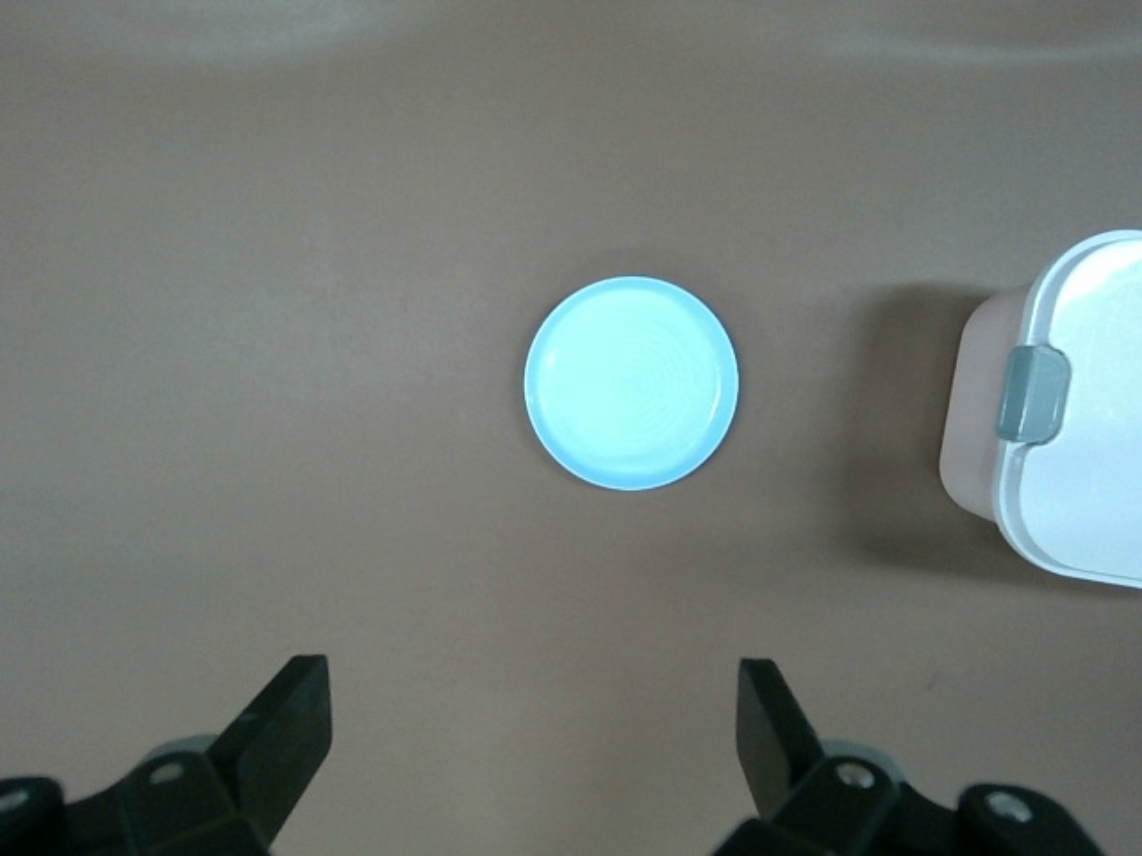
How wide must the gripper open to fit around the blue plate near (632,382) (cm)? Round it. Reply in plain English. Edge to edge, the blue plate near (632,382) spans 19 cm.
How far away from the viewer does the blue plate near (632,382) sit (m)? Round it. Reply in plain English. The blue plate near (632,382) has a depth from the camera of 0.62 m.
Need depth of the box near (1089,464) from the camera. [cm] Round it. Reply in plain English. The box near (1089,464) lies at roughly 46 cm from the camera.
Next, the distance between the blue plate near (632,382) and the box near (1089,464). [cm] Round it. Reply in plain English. Taking depth into account, the blue plate near (632,382) and the box near (1089,464) are 34 cm apart.
